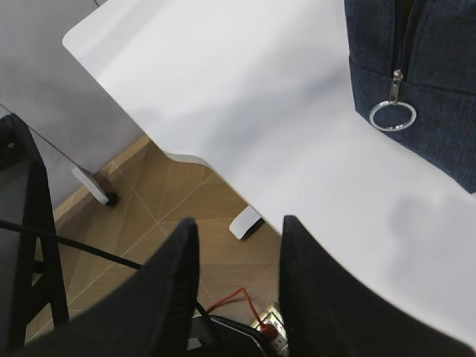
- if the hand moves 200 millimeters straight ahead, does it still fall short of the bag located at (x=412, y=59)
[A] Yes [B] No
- B
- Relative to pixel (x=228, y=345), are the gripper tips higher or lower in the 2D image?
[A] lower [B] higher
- B
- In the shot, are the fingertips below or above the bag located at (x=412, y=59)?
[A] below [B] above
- A
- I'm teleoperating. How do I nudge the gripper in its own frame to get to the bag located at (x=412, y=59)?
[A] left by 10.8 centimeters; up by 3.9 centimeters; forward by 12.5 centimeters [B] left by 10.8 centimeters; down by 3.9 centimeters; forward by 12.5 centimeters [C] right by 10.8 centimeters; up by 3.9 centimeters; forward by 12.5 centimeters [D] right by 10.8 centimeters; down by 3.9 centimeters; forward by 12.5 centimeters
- C
